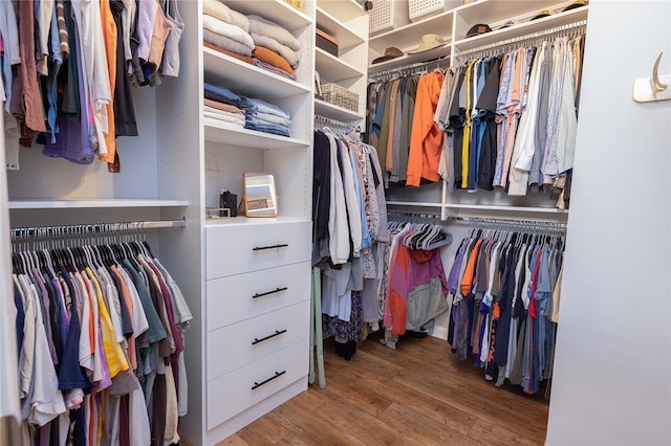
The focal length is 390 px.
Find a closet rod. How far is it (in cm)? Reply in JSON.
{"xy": [89, 229], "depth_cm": 156.4}
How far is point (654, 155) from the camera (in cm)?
121.4
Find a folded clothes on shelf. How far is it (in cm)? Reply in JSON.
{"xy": [229, 31], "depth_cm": 178.1}
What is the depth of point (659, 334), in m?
1.225
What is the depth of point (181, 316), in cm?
164.9
